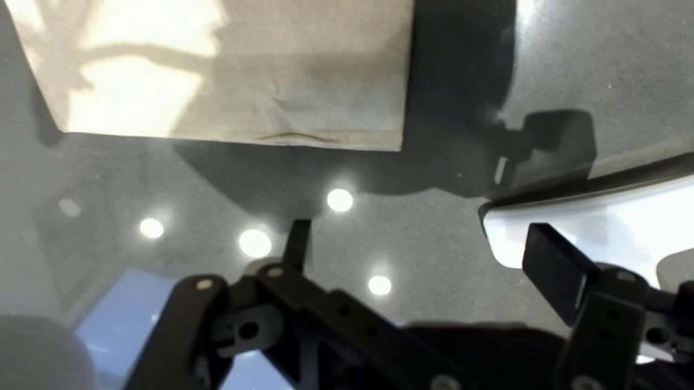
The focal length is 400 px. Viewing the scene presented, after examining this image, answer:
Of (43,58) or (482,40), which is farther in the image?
(43,58)

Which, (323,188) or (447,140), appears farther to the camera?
(323,188)

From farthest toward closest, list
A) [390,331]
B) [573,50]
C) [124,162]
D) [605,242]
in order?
[124,162] → [605,242] → [573,50] → [390,331]

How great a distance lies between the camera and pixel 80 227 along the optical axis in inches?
9.60

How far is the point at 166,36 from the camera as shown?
171mm

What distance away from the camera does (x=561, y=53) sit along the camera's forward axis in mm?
150

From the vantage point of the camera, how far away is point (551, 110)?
0.16m

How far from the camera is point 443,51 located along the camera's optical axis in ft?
0.51

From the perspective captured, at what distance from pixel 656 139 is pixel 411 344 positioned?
14.8 cm

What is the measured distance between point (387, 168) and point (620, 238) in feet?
0.34

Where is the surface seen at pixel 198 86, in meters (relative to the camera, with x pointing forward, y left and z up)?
(0.181, 0.068, 0.049)

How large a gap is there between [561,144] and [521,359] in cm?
11.2

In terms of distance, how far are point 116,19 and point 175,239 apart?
4.76 inches

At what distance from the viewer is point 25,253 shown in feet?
0.88

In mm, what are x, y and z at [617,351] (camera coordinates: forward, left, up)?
(79, -53, -31)

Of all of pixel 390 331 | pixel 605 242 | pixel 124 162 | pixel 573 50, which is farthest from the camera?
pixel 124 162

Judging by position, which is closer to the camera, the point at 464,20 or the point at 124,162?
the point at 464,20

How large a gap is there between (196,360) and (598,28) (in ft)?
0.54

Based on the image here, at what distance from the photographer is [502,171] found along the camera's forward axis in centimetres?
17.8

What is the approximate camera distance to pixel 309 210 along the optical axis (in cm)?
20.7

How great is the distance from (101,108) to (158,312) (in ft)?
0.49

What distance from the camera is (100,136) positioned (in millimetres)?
204

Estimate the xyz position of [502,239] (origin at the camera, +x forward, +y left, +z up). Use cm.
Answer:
(18.1, -7.0, -2.0)
